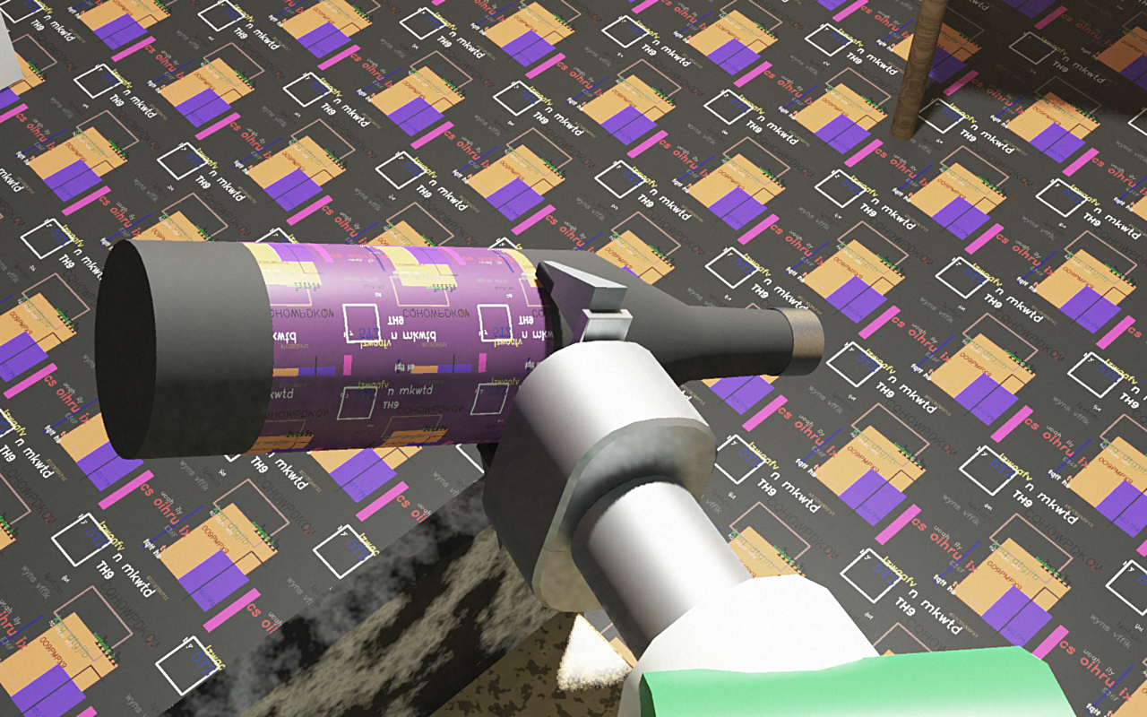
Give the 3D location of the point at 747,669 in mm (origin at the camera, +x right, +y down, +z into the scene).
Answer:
(50, 89, 458)

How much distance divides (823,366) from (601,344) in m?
1.152

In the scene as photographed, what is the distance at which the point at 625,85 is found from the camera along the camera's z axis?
193.9cm

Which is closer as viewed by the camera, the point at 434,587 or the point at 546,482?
the point at 546,482

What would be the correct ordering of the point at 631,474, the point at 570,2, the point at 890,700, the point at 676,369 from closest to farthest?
the point at 890,700 → the point at 631,474 → the point at 676,369 → the point at 570,2

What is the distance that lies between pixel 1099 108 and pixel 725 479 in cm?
72.3

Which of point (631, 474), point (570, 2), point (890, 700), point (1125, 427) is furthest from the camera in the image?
point (570, 2)

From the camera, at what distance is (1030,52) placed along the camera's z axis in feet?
6.516

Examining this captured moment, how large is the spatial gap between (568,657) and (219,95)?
4.343ft

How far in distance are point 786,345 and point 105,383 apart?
283mm

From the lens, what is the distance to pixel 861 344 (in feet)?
5.588

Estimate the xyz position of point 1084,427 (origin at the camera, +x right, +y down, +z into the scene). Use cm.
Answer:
(52.7, 7.1, 164.2)

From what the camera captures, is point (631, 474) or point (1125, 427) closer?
point (631, 474)

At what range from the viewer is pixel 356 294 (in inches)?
21.99

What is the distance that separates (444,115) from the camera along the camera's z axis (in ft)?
6.246

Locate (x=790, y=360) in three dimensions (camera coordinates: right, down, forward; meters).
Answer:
(0.094, 0.001, 0.687)

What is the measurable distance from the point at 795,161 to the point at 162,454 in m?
1.405

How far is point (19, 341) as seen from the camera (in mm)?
1689

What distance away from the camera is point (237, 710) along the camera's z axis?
1.969 ft

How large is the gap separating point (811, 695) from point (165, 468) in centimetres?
125.0

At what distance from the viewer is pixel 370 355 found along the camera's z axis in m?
0.556

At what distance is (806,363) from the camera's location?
693 millimetres

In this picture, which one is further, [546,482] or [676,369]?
[676,369]
